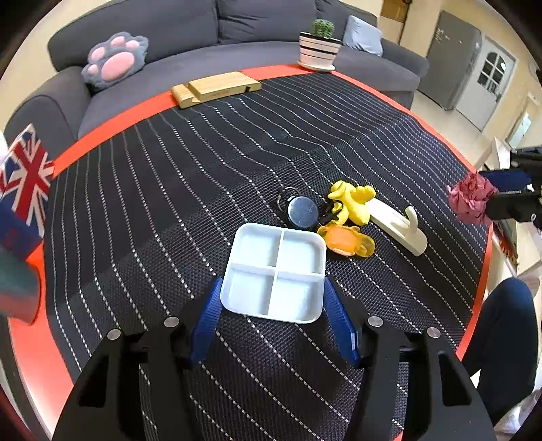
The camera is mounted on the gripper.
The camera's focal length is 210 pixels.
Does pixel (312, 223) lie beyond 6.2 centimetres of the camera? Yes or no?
Yes.
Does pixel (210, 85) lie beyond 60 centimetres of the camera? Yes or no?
No.
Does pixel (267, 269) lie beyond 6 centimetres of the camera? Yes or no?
Yes.
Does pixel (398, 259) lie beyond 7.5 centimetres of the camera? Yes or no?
Yes.
